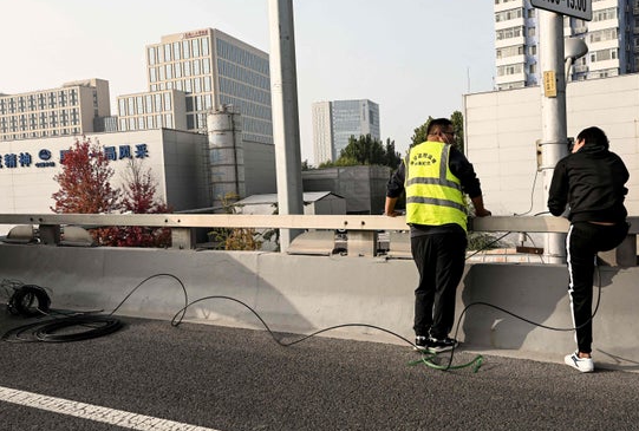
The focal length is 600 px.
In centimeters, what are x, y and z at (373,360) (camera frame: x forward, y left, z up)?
(461, -42, -111)

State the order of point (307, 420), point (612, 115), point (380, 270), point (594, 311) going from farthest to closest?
point (612, 115)
point (380, 270)
point (594, 311)
point (307, 420)

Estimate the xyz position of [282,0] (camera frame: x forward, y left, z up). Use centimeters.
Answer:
(677, 42, 245)

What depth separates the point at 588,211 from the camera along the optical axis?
4221mm

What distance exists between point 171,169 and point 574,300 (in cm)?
4173

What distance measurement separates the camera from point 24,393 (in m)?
4.12

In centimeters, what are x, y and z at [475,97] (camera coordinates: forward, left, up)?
(3993, -1060, 803)

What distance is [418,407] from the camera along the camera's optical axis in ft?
11.9

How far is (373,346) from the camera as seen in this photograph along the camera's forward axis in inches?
196

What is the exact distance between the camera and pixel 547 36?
5.64 meters

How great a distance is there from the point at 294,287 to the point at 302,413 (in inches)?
90.4

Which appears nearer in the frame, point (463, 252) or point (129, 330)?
point (463, 252)

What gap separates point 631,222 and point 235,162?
40982 millimetres

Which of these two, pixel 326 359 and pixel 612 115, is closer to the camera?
pixel 326 359

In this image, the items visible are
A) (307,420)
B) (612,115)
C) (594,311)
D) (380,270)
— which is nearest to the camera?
(307,420)

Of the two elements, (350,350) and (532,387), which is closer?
(532,387)

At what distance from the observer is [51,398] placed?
13.2 ft

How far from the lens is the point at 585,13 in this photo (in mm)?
5689

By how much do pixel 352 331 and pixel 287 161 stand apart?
2383 mm

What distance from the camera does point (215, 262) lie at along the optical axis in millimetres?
6327

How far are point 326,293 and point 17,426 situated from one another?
2.81 m

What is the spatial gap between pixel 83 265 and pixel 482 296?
4.66 metres

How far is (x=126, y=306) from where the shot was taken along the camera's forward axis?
6.64m
